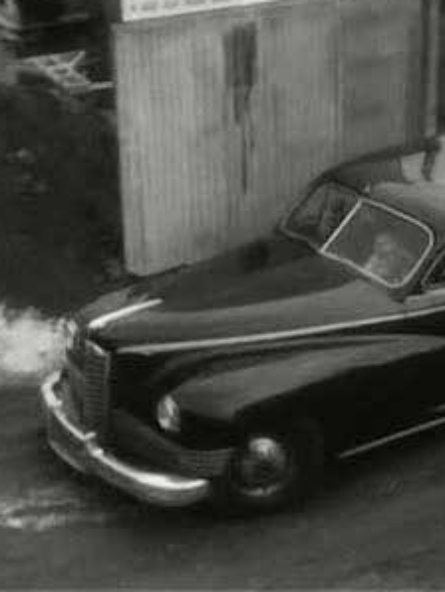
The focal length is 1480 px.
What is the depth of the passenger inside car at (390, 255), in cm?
890.6
